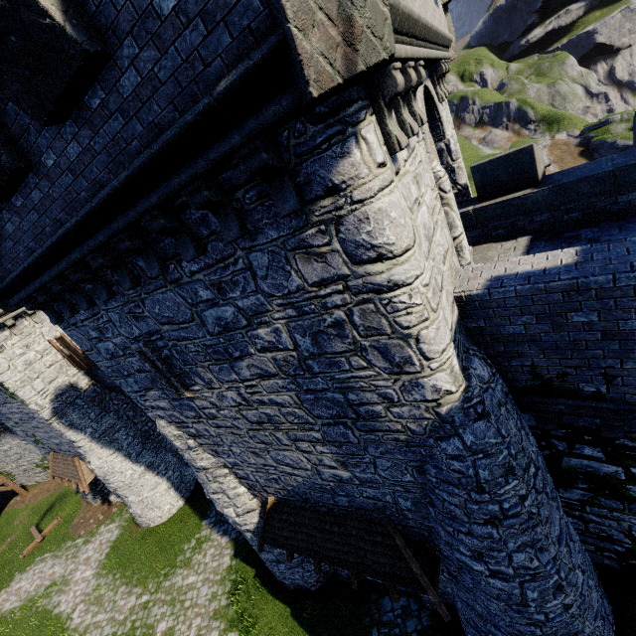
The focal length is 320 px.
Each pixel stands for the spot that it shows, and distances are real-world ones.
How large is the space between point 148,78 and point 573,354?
6.81 meters

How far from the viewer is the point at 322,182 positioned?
11.9 feet

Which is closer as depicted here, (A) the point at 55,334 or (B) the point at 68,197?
(B) the point at 68,197

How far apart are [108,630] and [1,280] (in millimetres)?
17970

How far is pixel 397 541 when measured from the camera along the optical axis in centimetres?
786

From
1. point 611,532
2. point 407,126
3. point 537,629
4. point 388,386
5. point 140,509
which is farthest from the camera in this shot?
point 140,509

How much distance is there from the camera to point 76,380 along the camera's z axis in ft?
57.1

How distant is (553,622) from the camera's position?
6.76m

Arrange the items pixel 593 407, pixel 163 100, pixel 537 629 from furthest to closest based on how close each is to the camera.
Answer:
pixel 537 629
pixel 593 407
pixel 163 100

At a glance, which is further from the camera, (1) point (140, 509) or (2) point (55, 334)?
(1) point (140, 509)

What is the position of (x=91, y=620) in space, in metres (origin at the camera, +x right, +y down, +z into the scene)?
(-11.46, 15.34, 16.12)

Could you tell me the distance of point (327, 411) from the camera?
20.9 feet

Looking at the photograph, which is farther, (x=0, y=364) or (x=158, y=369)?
(x=0, y=364)

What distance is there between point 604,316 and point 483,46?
255ft

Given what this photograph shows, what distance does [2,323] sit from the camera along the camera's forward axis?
15.4 m

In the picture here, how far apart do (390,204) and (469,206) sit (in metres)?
5.97

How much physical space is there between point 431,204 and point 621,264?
2734 millimetres

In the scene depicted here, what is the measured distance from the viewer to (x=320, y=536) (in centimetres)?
930

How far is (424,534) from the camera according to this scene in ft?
26.2

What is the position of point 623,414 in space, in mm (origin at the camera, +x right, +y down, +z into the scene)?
(5210, 1652, 5422)

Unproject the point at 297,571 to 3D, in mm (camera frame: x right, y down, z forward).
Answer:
(-796, 9924, 12430)

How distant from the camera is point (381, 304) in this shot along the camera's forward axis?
4340 mm

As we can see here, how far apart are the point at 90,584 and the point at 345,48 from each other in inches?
1051
